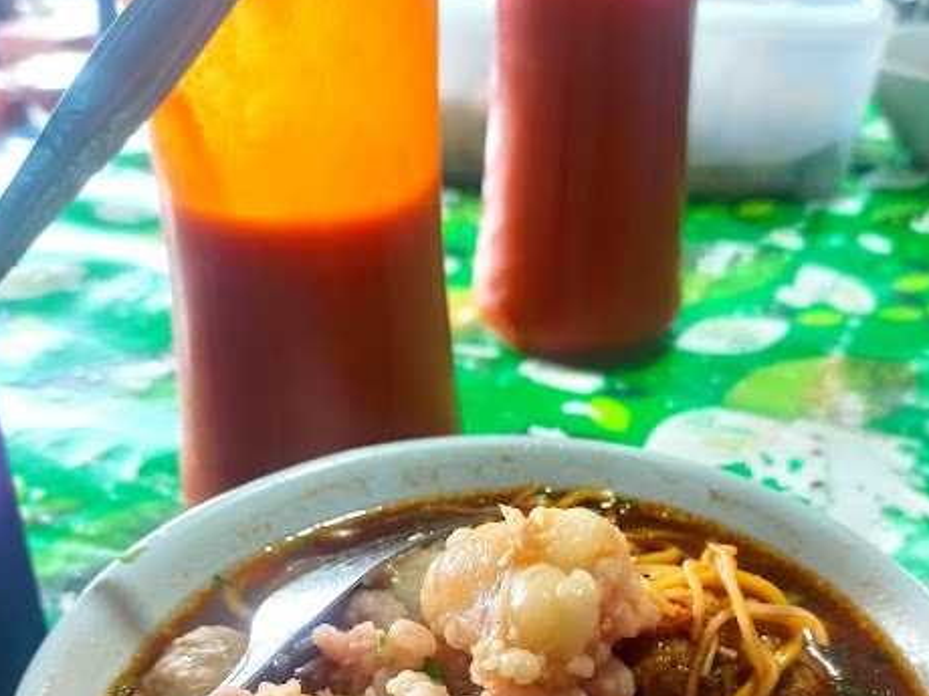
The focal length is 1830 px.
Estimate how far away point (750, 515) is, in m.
0.55
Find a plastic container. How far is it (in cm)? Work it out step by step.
Location: (742, 65)
Opposite edges: (443, 57), (875, 73)
Apparent span = sqrt((875 - 443)**2 + (73 - 57)**2) = 432 px
Physical span ~ 20.3 cm
Depth = focal length * physical span / apparent span = 1830 * 20.3 / 432 = 86.0 cm
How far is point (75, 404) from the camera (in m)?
0.70
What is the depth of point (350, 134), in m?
0.55
